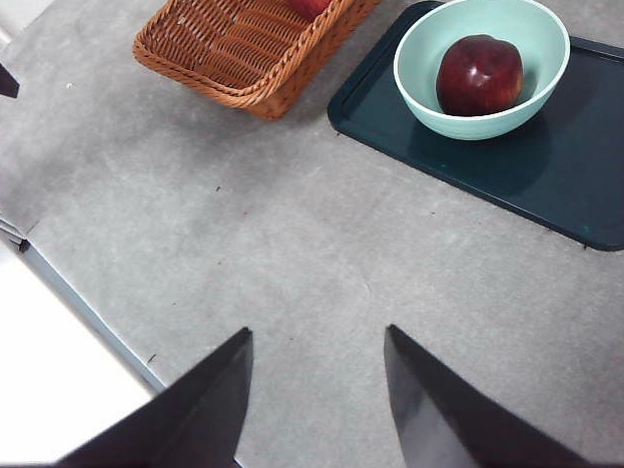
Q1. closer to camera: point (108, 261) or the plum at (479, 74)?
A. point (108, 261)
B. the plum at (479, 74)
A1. B. the plum at (479, 74)

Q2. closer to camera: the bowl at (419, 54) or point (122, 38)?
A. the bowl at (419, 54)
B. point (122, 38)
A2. A. the bowl at (419, 54)

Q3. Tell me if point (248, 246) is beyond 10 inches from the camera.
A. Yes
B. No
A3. A. Yes

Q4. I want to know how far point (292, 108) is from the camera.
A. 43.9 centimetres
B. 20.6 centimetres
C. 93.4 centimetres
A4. A. 43.9 centimetres

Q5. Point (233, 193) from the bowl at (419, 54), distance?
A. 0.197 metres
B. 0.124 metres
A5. A. 0.197 metres

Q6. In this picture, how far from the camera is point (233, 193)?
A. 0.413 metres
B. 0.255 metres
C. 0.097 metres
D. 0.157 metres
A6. A. 0.413 metres

